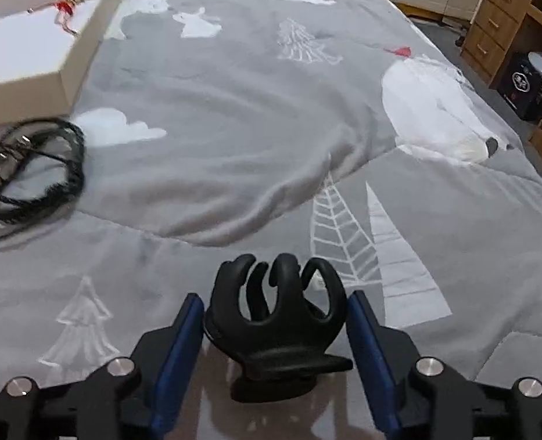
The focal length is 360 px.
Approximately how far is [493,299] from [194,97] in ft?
0.68

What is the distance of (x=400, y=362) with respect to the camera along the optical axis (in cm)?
7.9

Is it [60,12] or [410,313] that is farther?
[60,12]

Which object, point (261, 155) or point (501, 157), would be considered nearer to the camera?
point (261, 155)

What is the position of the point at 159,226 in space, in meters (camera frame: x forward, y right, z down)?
(0.159, -0.051, 0.003)

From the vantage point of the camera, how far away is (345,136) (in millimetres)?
206

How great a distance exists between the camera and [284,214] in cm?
17.3

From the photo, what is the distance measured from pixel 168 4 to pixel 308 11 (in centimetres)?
13.7

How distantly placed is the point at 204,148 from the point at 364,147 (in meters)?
0.09

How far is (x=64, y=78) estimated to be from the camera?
0.18 metres

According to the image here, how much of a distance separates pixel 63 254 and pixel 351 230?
0.14 m

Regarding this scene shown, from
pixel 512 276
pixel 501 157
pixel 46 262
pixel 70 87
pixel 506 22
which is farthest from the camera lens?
pixel 506 22

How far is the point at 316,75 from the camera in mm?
240

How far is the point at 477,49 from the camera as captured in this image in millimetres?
1820

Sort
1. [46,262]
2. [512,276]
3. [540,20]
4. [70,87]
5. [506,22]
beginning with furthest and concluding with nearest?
1. [506,22]
2. [540,20]
3. [70,87]
4. [512,276]
5. [46,262]

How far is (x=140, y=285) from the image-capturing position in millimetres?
143

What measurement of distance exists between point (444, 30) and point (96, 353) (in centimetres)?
290.9

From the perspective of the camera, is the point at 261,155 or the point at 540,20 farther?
the point at 540,20

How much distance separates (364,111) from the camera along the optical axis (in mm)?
222

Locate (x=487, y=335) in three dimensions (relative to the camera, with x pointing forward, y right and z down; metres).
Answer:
(0.144, 0.104, 0.057)

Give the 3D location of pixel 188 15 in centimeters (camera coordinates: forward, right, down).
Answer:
(27.7, -7.4, -18.2)

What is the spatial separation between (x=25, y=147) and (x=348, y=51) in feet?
0.82

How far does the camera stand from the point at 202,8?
0.943ft
